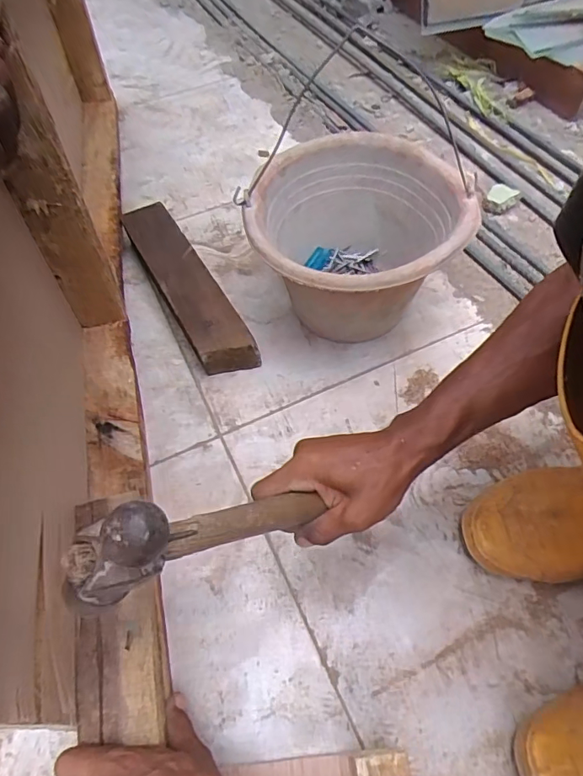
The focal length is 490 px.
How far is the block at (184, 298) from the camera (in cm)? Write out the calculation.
Endpoints: (142, 206), (239, 370)
Physical size ≈ 25.9 cm
Size in the image = √((239 - 142)² + (370 - 206)²) = 191 px
Distance from the camera = focal length · physical size / size in the image = 490 · 25.9 / 191 = 66.4 cm
